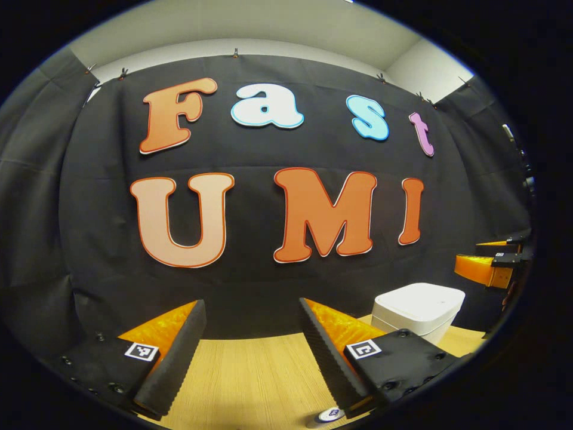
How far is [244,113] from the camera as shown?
49.0 cm

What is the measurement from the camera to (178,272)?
1.515ft

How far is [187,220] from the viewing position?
464 mm

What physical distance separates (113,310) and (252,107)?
0.860 m

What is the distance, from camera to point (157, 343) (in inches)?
2.21

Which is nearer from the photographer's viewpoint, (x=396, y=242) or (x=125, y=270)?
(x=125, y=270)

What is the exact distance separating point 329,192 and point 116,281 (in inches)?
28.63

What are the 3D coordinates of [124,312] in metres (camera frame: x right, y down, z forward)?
(-0.494, 0.358, 0.364)

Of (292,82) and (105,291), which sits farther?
(292,82)

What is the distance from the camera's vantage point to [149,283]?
432 mm

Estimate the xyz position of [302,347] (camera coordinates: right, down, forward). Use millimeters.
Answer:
(84, 506, 502)

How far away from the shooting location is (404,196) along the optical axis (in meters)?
0.654

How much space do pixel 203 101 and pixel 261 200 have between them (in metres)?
0.410

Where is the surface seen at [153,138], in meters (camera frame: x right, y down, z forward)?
(-0.384, -0.270, 0.425)

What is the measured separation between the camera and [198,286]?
47.7 centimetres

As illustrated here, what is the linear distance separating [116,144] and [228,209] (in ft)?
1.484

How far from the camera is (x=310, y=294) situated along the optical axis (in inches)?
22.32

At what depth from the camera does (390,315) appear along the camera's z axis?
1.011 feet

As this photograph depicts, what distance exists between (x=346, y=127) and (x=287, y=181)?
1.051 ft

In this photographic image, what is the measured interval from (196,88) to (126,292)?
0.791 metres
